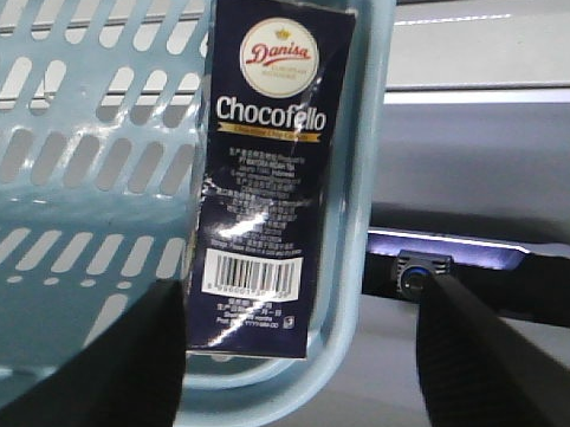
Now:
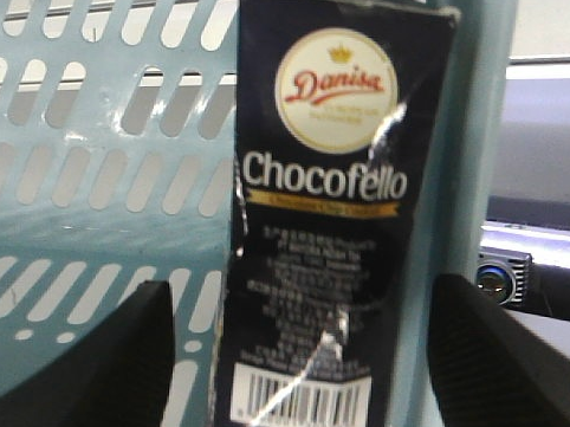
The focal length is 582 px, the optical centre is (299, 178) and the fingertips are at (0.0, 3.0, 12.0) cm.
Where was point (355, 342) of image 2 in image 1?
[291, 228]
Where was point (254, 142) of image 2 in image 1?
[224, 90]
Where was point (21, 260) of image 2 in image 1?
[3, 229]
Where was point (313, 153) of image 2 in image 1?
[264, 97]
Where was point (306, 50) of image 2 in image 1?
[260, 30]
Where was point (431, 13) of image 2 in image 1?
[339, 12]
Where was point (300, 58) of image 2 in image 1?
[256, 36]
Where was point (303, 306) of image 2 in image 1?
[255, 204]
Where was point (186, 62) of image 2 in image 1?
[154, 63]
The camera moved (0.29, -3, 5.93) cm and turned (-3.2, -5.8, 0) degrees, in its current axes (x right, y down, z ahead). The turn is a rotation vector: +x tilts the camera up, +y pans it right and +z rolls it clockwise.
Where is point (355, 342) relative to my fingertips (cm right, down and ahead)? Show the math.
Same point in image 1: (291, 228)
Lens distortion: small
Corrected for the turn = (291, 228) rotated by (3.2, 5.8, 0) degrees = (350, 195)
Shift in y = 195 - 342 = -147 px
Pixels from centre = 195 - 178 = 17 px
Depth = (focal length * move down - pixels from centre * move ahead) / shift = (582 * (-3) - 17 * 5.93) / (-147) = (-1746 - 100.81) / (-147) = -1846.81 / (-147) = 12.6 cm
Right of the camera = (x - centre x) * depth / focal length = (355 - 299) * 12.6 / 582 = 1.2 cm
Down from the camera = (y - centre y) * depth / focal length = (342 - 178) * 12.6 / 582 = 3.6 cm
Offset = (right, down, depth) - fingertips = (1.2, 3.6, 12.6) - (0.0, 3.0, 12.0) = (1.2, 0.6, 0.6) cm
If I closed now, would that point be between the fingertips? yes
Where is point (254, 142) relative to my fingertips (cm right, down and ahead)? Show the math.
Same point in image 1: (224, 90)
Lens distortion: small
Corrected for the turn = (224, 90) rotated by (3.2, 5.8, 0) degrees = (283, 57)
Shift in y = 57 - 142 = -85 px
Pixels from centre = 57 - 178 = -121 px
Depth = (focal length * move down - pixels from centre * move ahead) / shift = (582 * (-3) - (-121) * 5.93) / (-85) = (-1746 - (-717.53)) / (-85) = -1028.47 / (-85) = 12.1 cm
Right of the camera = (x - centre x) * depth / focal length = (254 - 299) * 12.1 / 582 = -0.9 cm
Down from the camera = (y - centre y) * depth / focal length = (142 - 178) * 12.1 / 582 = -0.7 cm
Offset = (right, down, depth) - fingertips = (-0.9, -0.7, 12.1) - (0.0, 3.0, 12.0) = (-0.9, -3.7, 0.1) cm
If I closed now, would that point be between the fingertips? no
